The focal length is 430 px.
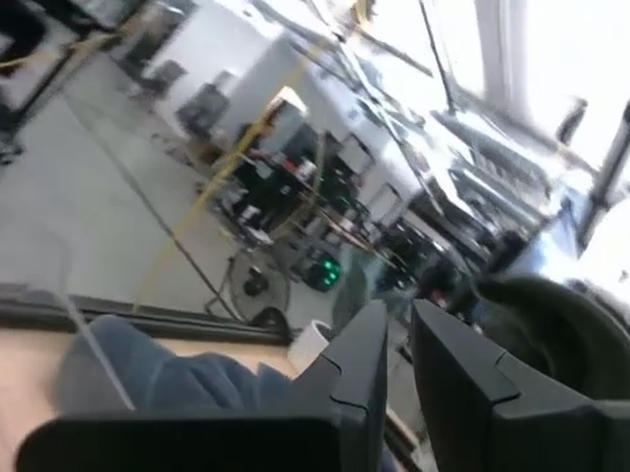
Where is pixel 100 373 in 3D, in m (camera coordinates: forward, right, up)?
(0.369, -0.178, -0.115)

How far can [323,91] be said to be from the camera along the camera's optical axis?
5.172 metres

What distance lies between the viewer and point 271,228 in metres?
5.120

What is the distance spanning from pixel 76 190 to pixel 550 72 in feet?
11.498

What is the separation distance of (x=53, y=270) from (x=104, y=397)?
78.32 inches

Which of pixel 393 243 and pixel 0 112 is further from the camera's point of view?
pixel 393 243

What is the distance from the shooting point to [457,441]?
2.72 inches

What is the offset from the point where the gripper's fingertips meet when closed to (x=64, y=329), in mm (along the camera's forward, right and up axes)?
(313, -255, -69)

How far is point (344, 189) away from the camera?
5.104 meters

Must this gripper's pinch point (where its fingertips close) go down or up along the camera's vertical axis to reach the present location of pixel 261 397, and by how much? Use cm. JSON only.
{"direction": "down", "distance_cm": 16.0}

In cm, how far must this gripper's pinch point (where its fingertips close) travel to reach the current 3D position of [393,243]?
496.2

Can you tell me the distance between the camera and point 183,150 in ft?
17.850

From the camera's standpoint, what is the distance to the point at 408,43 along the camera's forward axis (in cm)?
412.9

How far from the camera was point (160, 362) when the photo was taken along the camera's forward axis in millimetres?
413

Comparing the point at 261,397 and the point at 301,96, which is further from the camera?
the point at 301,96

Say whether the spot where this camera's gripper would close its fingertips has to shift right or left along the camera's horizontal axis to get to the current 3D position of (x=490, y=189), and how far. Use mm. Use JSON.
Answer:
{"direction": "right", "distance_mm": 1916}

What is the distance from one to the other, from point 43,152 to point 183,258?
1.170m

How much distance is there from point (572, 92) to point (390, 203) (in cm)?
233.6

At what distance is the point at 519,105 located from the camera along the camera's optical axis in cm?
367.8

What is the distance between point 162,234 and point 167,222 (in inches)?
13.30

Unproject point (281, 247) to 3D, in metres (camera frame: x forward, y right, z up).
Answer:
(5.094, -0.382, -0.132)

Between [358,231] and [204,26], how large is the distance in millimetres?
3054

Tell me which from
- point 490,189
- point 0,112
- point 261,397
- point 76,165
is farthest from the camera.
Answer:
point 490,189

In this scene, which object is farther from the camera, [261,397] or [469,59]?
[469,59]

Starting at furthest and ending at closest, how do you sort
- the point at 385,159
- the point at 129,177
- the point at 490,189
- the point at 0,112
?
the point at 385,159 → the point at 490,189 → the point at 129,177 → the point at 0,112

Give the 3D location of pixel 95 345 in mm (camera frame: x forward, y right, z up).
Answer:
(383, -189, -95)

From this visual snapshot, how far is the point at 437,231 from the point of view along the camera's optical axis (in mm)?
4855
